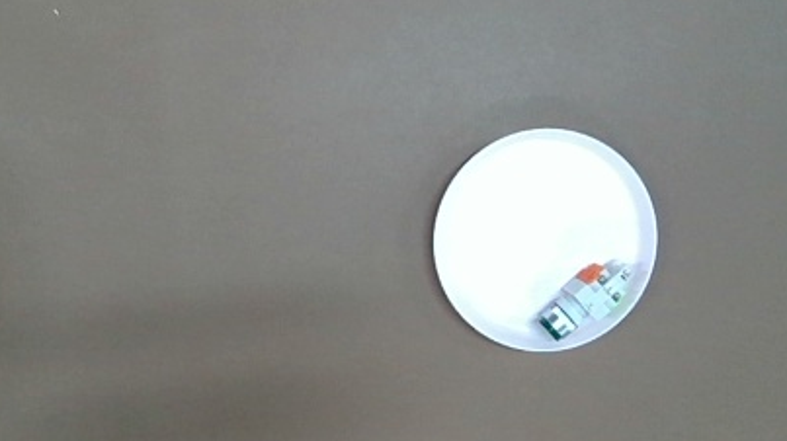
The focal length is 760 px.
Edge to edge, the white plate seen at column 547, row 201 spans 185 mm.
